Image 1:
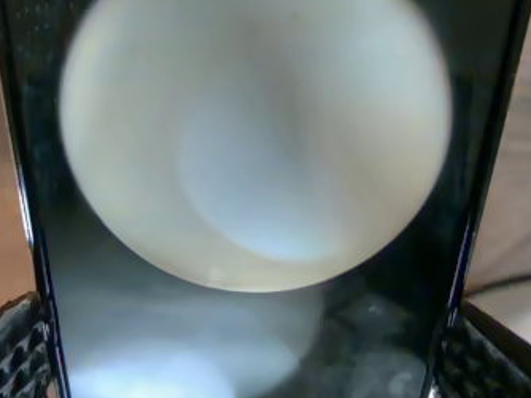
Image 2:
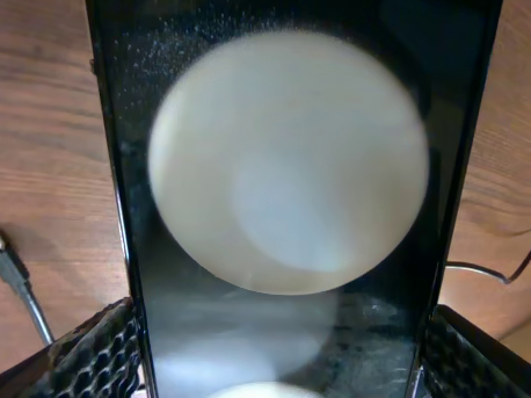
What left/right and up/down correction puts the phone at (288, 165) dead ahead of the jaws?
right: 0.1 centimeters, then up: 4.3 centimeters
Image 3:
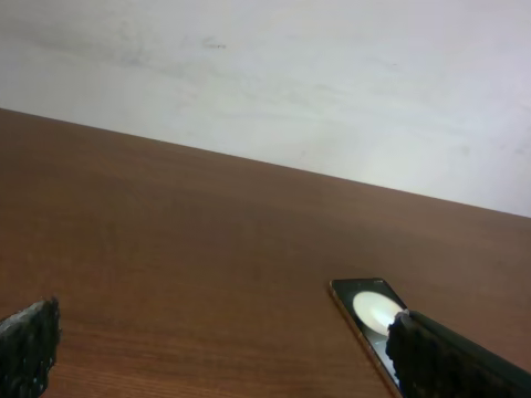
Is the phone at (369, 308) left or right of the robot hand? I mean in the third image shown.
right
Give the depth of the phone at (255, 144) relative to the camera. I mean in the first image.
7.7 centimeters
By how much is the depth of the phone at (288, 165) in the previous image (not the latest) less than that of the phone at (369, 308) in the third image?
27.9 centimeters
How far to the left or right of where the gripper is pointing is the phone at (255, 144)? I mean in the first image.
right: 0.1 centimeters
